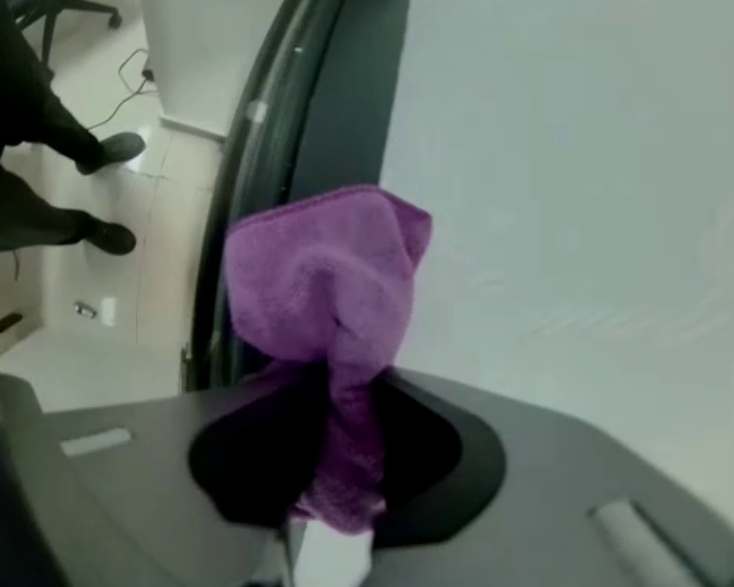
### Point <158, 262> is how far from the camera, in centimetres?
about 77.7 centimetres

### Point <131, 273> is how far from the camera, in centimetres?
about 73.6 centimetres

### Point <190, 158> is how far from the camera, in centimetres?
about 69.6 centimetres

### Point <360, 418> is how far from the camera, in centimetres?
about 9.8 centimetres

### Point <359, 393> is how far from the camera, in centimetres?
about 9.8 centimetres

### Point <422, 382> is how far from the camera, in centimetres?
about 9.0 centimetres

